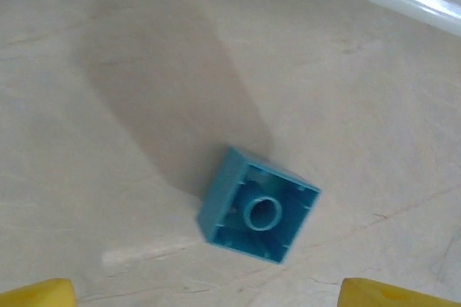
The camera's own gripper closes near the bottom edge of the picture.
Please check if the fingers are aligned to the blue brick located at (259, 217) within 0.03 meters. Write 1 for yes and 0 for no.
1
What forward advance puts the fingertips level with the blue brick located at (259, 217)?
I'd say 3.5 centimeters.
